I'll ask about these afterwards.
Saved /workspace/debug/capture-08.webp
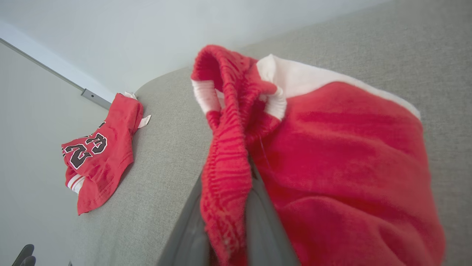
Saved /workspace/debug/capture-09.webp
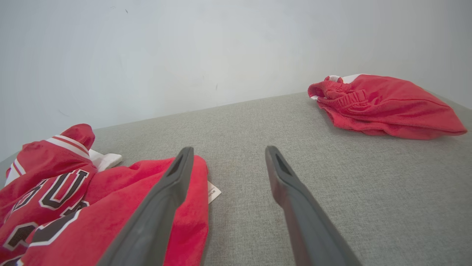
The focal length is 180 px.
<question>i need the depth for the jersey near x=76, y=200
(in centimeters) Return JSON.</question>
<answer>{"estimate_cm": 19.2}</answer>
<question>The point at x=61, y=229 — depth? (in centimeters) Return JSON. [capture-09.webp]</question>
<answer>{"estimate_cm": 12.7}</answer>
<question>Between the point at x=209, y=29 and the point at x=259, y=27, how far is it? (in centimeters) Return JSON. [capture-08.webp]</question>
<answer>{"estimate_cm": 12.8}</answer>
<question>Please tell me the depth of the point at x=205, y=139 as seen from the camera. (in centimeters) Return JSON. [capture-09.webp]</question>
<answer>{"estimate_cm": 28.6}</answer>
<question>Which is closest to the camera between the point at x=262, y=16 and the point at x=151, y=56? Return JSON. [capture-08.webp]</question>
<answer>{"estimate": "point at x=262, y=16"}</answer>
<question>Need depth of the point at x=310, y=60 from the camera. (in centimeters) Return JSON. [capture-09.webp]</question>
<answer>{"estimate_cm": 50.7}</answer>
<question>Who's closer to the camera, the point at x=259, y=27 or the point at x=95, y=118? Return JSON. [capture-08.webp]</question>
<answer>{"estimate": "point at x=259, y=27"}</answer>
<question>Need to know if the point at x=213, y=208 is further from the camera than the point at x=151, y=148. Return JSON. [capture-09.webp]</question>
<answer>{"estimate": false}</answer>
